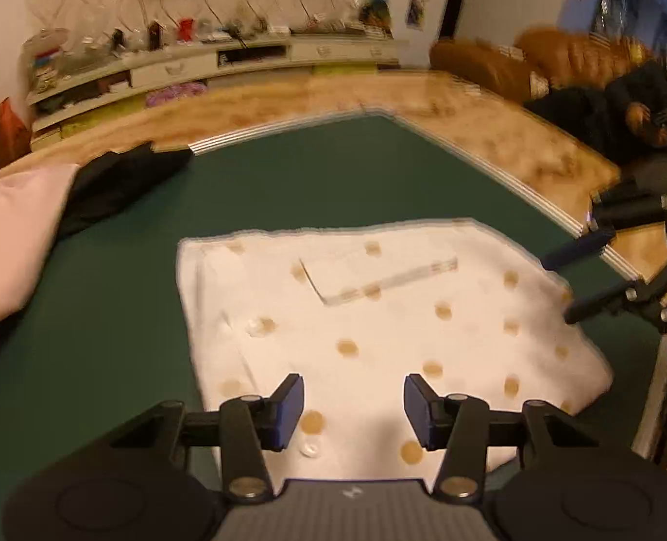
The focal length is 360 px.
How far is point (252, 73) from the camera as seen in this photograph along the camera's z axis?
1824 mm

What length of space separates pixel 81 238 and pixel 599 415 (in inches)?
19.33

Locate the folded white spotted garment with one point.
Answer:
(384, 326)

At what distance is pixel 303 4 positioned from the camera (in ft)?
6.45

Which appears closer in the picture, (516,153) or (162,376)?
(162,376)

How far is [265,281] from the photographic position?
10.01 inches

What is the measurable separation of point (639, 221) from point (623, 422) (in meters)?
0.17

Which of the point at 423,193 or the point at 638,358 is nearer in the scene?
the point at 638,358

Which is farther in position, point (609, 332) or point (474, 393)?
point (609, 332)

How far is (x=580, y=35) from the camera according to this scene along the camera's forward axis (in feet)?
5.03

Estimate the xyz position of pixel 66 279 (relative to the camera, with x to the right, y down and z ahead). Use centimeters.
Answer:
(-23.7, 0.4, 25.8)

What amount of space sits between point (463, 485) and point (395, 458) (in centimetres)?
12.2

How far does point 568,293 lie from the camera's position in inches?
10.02

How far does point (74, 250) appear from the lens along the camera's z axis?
28.3cm

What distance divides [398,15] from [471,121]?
247.4 cm

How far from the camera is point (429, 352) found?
0.707ft

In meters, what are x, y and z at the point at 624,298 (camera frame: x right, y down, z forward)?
(0.177, 0.014, 0.169)

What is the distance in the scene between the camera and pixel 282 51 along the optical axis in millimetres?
1893
